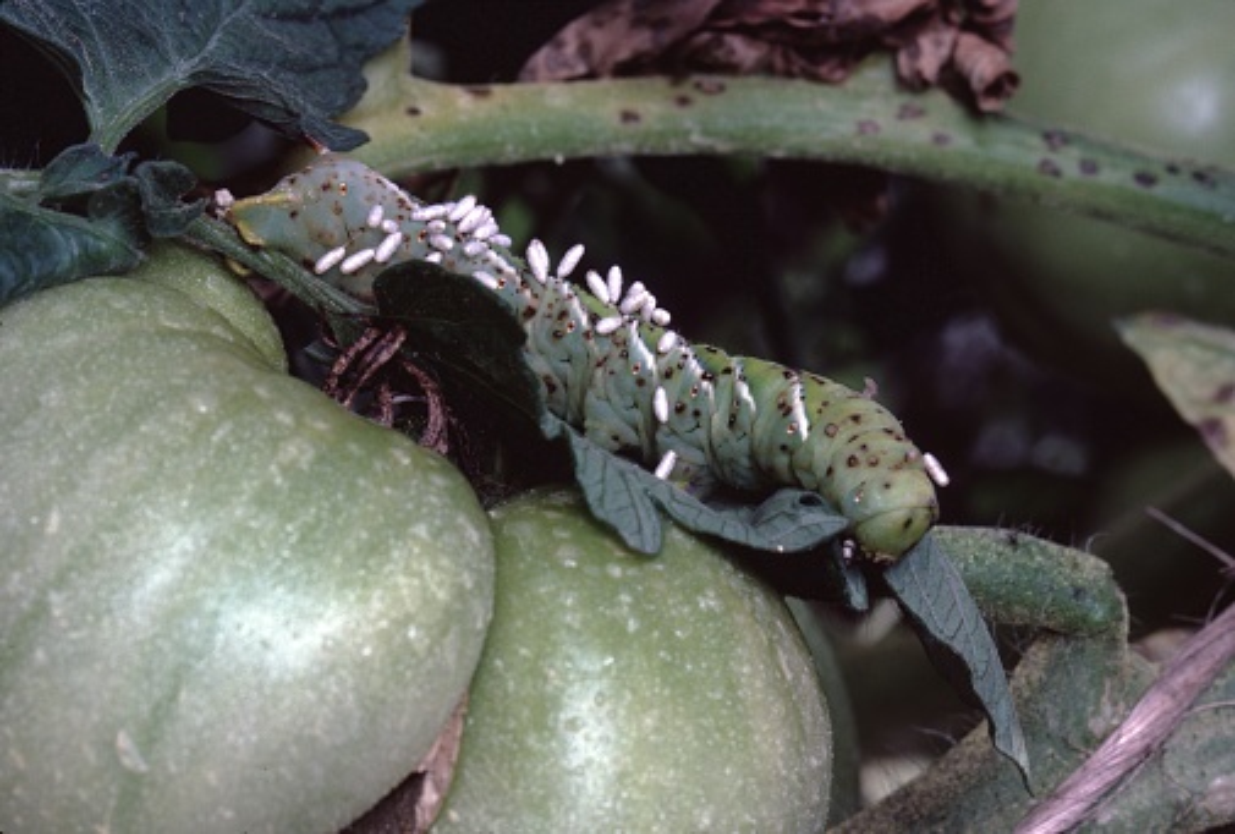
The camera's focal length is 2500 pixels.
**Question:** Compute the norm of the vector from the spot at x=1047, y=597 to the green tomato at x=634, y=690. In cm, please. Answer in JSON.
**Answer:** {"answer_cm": 7.0}

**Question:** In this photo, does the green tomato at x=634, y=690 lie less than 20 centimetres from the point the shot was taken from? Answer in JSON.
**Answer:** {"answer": false}

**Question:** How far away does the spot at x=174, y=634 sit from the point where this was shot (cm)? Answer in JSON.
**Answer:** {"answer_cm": 23.1}

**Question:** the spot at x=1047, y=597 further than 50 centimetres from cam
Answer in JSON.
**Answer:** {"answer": false}

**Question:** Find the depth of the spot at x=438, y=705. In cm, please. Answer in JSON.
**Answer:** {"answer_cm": 24.2}

